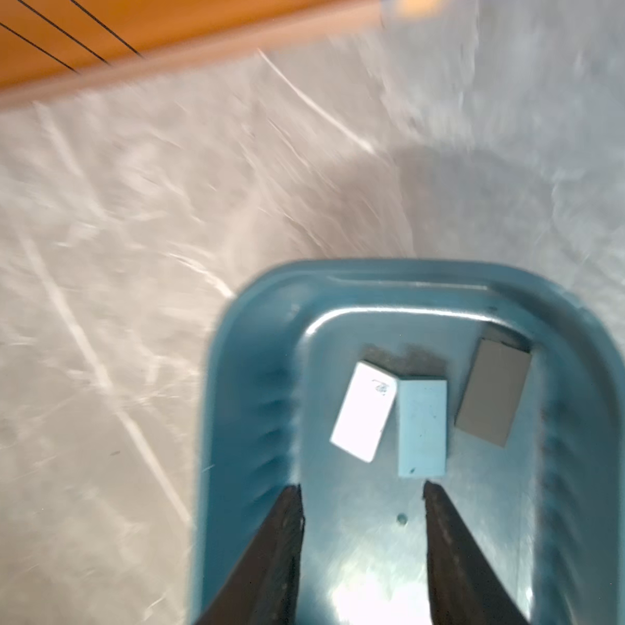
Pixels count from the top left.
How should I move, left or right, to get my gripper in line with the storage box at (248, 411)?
Left
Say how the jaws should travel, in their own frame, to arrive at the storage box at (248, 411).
Left by 2.3 in, down by 1.4 in, forward by 2.9 in
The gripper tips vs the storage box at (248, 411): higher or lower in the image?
Lower
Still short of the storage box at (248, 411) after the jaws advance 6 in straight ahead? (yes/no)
No
